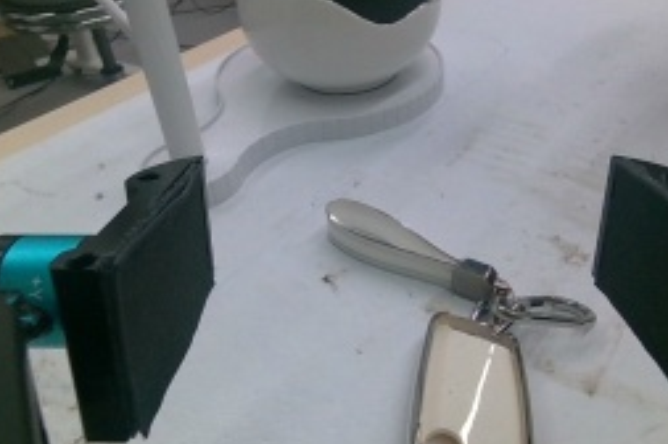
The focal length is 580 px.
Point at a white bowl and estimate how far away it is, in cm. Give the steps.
Pixel: (339, 54)
Edges: (239, 10), (434, 25)
Size in the image = √((434 − 239)² + (25 − 10)²) = 196 px
True size ≈ 12.2 cm
Depth = focal length × true size ÷ size in the image = 580 × 12.2 ÷ 196 = 36.1 cm
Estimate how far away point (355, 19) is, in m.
0.328
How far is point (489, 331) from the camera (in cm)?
22.4
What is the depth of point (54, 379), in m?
0.232
